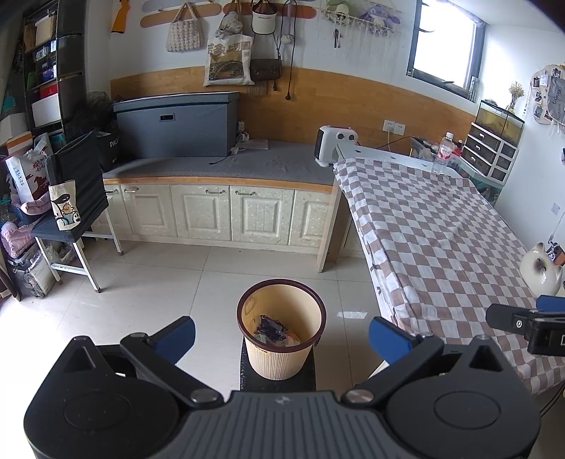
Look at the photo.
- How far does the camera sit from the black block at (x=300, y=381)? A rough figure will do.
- roughly 0.8 m
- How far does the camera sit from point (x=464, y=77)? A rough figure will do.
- roughly 1.3 m
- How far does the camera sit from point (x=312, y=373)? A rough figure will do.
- roughly 0.8 m
